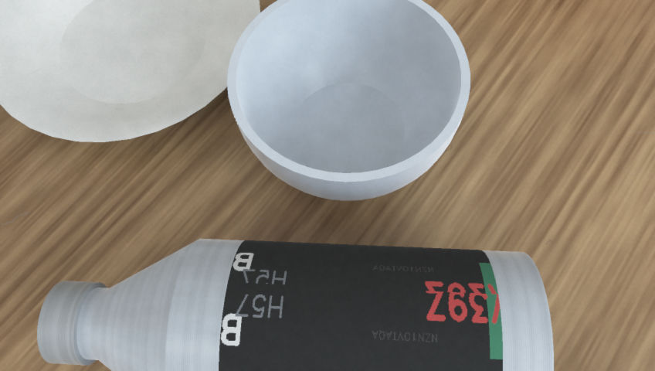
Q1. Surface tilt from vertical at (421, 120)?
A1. Approx. 39 deg.

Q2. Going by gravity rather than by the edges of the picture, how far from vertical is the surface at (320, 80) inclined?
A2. Approx. 46 deg.

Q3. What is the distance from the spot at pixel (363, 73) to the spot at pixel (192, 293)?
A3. Approx. 6.0 inches.

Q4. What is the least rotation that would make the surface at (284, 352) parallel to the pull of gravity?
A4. Approx. 72 deg.

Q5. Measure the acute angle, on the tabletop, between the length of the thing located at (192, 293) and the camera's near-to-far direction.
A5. Approx. 83 deg.

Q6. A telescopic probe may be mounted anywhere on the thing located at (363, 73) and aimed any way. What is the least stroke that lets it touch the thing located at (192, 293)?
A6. Approx. 0.9 inches.

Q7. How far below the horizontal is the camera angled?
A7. Approx. 65 deg.

